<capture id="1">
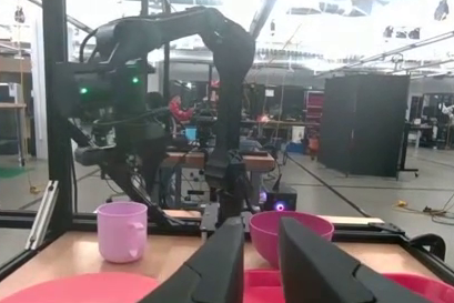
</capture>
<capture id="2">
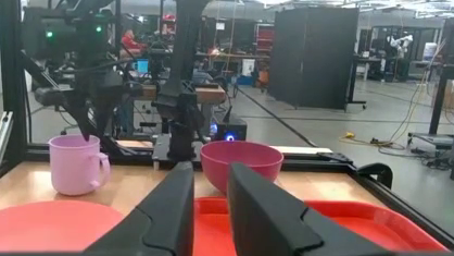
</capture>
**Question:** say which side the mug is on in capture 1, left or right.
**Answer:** Left.

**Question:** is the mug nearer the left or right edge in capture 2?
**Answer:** Left.

